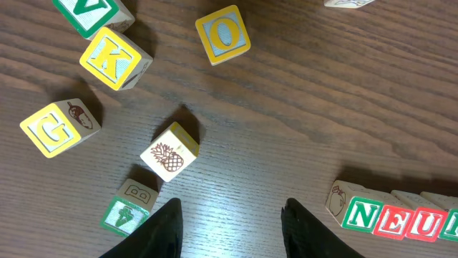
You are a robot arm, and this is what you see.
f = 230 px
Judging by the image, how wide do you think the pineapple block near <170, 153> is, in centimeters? around 3.8 cm
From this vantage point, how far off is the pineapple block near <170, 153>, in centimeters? around 16.7 cm
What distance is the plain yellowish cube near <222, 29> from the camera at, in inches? around 5.9 in
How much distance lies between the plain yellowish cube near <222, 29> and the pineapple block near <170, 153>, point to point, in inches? around 3.6 in
